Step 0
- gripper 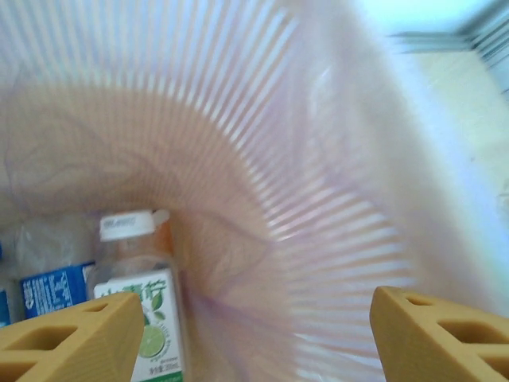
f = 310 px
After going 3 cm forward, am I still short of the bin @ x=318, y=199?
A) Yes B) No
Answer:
A)
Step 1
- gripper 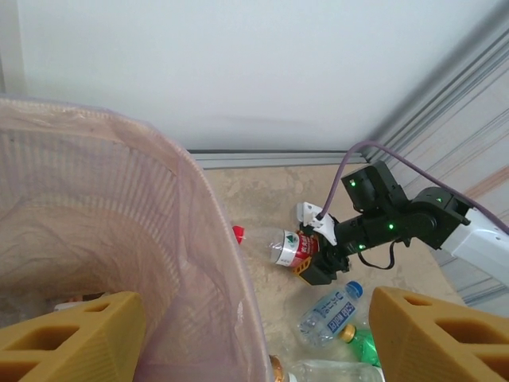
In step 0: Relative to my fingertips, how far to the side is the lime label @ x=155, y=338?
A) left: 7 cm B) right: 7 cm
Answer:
A)
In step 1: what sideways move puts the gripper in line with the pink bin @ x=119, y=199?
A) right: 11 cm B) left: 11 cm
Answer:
B)
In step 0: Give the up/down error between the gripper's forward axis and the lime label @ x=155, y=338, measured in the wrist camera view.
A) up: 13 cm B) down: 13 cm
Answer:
B)
